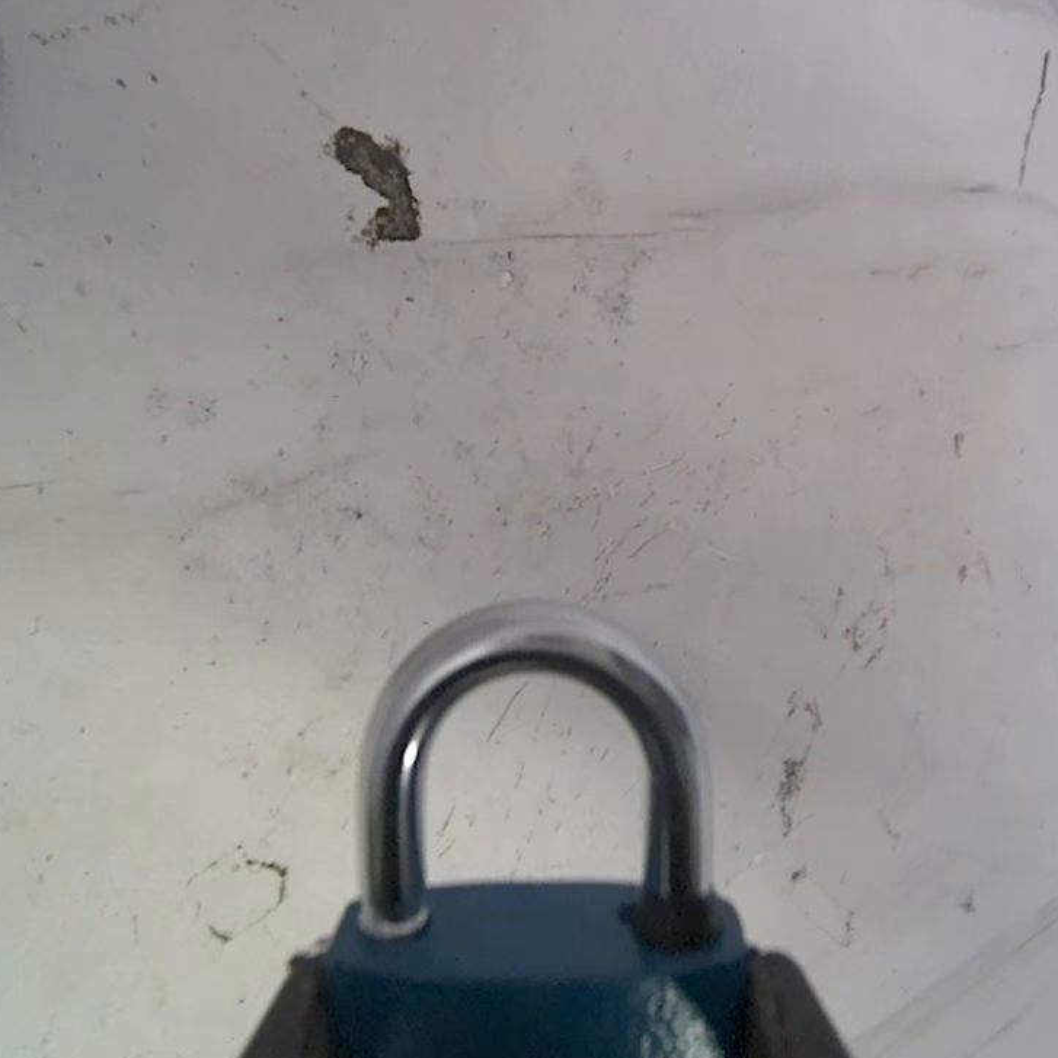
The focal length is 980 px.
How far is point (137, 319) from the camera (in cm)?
22.1
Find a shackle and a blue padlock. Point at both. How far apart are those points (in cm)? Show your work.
Shackle: pixel (441, 683), depth ~ 9.6 cm
Blue padlock: pixel (537, 1010), depth ~ 8.6 cm
Gap in the image plane ~ 2.6 cm
Depth gap = 9.6 - 8.6 = 1.0 cm
Distance = sqrt(gap in the image plane**2 + depth gap**2) = sqrt(2.6**2 + 1.0**2) = 2.8 cm
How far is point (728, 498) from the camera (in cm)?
34.8
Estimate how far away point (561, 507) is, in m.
0.300
